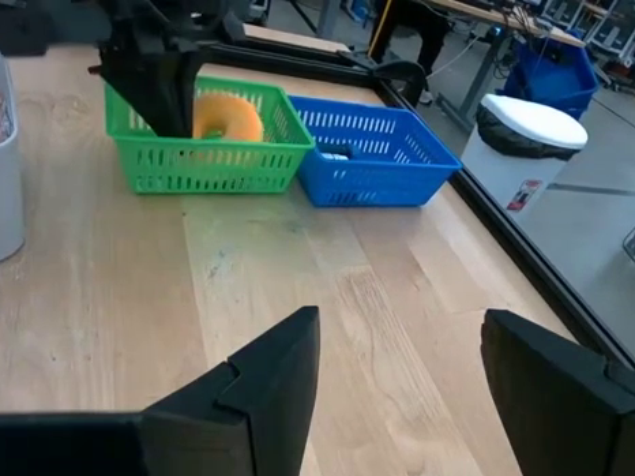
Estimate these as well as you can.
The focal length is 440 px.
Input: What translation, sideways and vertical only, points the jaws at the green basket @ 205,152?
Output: Left by 12.6 cm, up by 0.7 cm
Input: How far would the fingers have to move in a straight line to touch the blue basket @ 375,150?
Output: ~40.6 cm
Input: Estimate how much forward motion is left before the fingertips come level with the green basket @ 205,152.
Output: ~24.2 cm
